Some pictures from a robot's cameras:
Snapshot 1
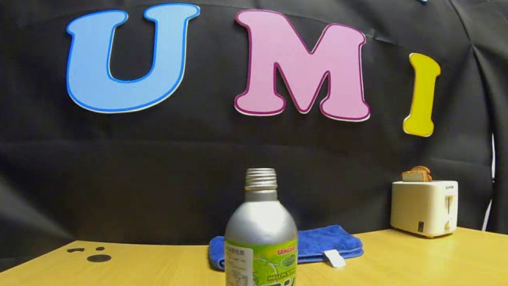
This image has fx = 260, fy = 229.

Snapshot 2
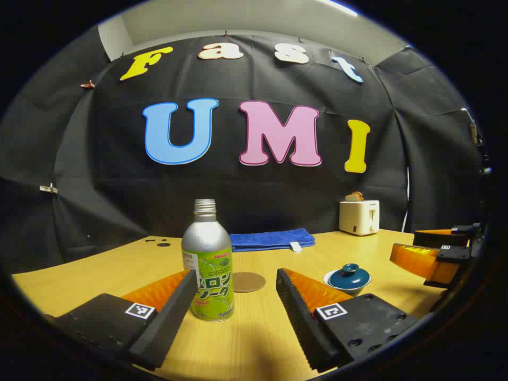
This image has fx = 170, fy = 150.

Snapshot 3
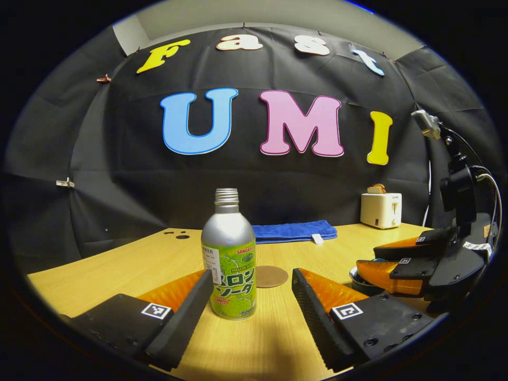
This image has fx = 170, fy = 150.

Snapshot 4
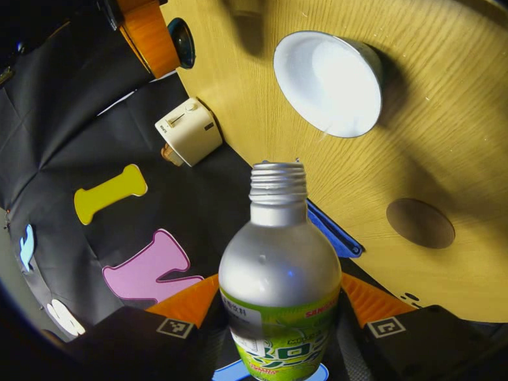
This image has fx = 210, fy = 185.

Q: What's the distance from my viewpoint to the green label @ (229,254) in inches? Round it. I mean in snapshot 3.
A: ~5 inches
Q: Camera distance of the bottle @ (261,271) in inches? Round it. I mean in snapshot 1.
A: ~6 inches
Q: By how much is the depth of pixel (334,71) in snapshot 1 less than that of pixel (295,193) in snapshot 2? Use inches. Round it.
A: 4 inches
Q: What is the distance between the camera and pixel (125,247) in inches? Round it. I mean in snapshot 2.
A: ~16 inches
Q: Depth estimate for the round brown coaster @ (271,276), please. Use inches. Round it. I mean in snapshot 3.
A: ~10 inches
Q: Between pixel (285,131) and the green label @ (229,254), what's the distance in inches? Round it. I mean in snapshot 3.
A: ~19 inches
